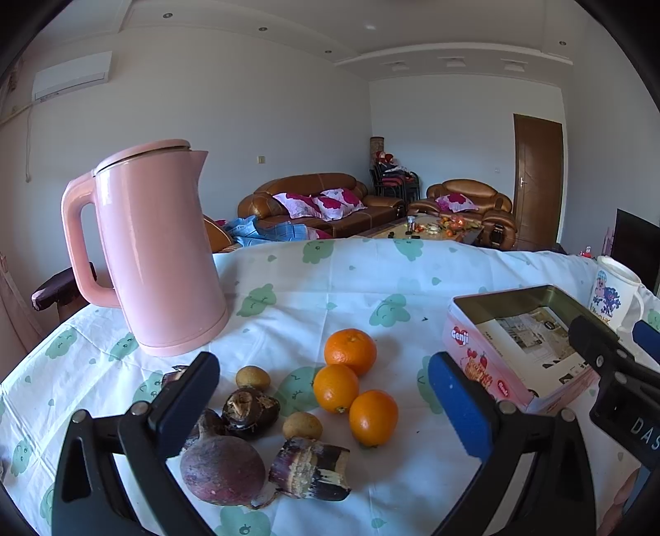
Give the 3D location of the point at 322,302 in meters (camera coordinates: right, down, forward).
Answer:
(0.000, 0.026, 0.331)

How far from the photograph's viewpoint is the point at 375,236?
1.79m

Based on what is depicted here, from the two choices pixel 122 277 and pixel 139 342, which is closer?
pixel 122 277

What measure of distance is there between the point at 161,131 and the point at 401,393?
2.61 meters

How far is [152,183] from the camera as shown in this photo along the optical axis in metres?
0.19

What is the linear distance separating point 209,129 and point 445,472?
282.5 cm

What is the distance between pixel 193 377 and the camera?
82 mm

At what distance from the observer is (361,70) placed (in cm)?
314.7

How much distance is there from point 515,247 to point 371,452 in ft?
13.41

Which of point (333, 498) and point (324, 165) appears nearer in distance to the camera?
point (333, 498)

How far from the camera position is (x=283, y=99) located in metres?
2.56

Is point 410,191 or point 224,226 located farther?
point 410,191

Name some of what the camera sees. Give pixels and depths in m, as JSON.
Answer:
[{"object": "tall pink kettle", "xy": [153, 248], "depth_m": 0.213}, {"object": "dark brown corm", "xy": [250, 412], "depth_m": 0.158}, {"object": "purple-red fruit", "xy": [223, 470], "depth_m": 0.097}, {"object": "white cloth", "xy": [330, 285], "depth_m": 0.341}]

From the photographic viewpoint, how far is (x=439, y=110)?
10.486 feet

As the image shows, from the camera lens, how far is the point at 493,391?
156 mm

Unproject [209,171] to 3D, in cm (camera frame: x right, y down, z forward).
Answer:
(-114.0, -111.9, 219.2)

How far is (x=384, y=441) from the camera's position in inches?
5.65

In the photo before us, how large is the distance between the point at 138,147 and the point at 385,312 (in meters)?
0.33
